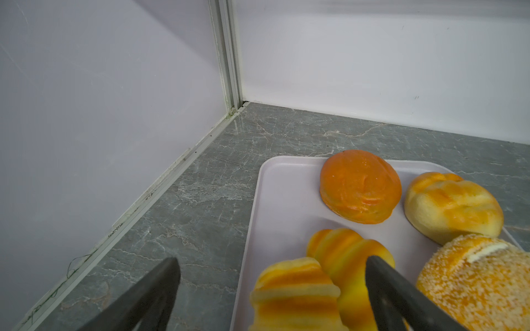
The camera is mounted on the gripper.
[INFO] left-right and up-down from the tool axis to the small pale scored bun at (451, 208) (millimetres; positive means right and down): 182, 32
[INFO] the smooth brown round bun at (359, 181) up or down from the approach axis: down
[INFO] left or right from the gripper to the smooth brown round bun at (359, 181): right
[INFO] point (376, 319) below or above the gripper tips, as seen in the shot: below
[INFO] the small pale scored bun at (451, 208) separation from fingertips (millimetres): 201
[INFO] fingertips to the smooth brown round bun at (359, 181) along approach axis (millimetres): 112
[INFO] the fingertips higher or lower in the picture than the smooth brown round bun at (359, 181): lower
